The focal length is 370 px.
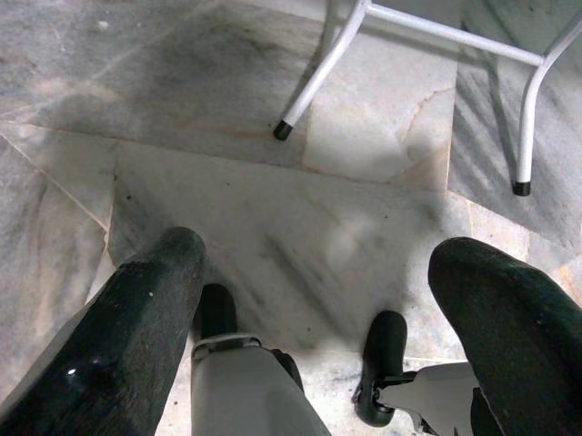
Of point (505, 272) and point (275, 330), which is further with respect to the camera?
point (275, 330)

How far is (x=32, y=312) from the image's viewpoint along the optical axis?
59.2 cm

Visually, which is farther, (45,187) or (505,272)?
(45,187)

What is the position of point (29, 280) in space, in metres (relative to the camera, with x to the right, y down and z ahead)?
(-0.434, 0.096, 0.597)

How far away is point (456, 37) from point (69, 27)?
26.82 inches

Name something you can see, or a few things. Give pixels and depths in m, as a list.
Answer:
- marble floor [299,226]: 0.679 m

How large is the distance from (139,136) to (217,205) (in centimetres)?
18.6

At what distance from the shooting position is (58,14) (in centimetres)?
66.2

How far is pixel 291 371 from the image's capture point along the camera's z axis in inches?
15.12

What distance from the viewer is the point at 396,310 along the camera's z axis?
2.269 feet

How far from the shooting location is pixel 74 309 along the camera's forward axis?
1.975 feet

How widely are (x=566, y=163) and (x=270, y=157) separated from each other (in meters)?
0.656

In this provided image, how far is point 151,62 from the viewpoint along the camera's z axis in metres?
0.677

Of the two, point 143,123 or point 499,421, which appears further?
point 143,123

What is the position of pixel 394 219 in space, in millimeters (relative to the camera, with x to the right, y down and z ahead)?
(191, -3, 714)

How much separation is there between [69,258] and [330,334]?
465 millimetres

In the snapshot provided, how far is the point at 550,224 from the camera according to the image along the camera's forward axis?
30.93 inches

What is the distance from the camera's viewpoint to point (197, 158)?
663 mm
